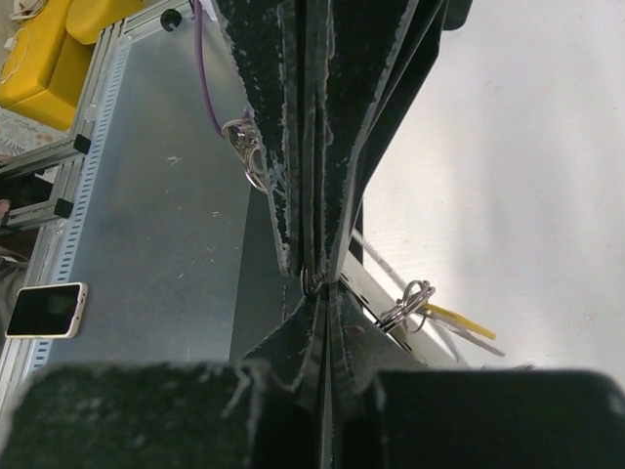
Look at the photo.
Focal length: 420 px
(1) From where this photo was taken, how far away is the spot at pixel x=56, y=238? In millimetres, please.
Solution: 723
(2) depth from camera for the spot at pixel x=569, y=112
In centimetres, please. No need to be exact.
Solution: 37
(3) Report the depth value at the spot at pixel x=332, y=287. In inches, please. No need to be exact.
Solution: 5
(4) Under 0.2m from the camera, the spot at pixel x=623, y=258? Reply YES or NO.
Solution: NO
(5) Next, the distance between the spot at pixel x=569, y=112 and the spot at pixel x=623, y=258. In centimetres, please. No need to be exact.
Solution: 14
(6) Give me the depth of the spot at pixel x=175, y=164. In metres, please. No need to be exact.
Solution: 0.63
